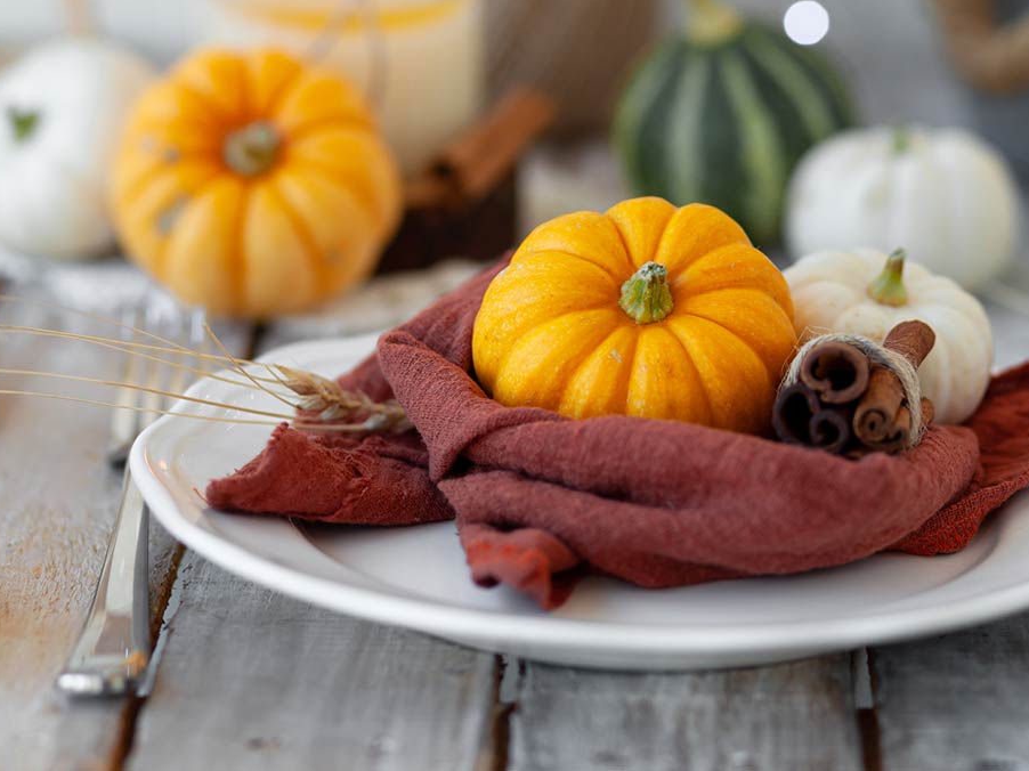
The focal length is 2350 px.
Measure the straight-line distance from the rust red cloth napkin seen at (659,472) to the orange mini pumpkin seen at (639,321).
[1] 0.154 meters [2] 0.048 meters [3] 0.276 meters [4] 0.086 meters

2

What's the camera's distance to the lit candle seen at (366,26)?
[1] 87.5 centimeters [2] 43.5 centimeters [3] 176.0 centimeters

1

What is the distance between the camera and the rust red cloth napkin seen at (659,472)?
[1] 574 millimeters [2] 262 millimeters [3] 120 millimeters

1

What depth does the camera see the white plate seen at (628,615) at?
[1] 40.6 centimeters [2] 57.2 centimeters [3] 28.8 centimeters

2

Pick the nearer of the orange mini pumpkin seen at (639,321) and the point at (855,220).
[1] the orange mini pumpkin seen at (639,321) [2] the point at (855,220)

1

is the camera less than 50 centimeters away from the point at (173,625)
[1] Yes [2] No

2

